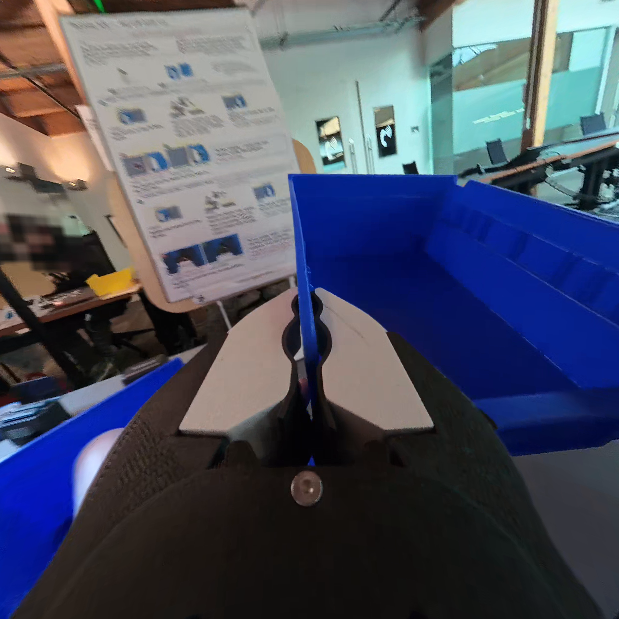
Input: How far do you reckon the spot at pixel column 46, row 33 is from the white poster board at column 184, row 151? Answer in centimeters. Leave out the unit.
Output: 456.6
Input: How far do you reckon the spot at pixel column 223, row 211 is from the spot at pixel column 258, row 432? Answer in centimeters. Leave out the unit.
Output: 43.5
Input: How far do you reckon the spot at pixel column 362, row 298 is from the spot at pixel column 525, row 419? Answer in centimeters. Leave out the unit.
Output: 17.8
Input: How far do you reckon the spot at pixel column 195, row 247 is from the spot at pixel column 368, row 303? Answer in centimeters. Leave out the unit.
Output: 31.0
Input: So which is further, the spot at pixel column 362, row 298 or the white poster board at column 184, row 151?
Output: white poster board at column 184, row 151
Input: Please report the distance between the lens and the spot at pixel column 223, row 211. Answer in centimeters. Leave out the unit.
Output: 43.3
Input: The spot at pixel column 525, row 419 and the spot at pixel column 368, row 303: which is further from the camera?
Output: spot at pixel column 368, row 303
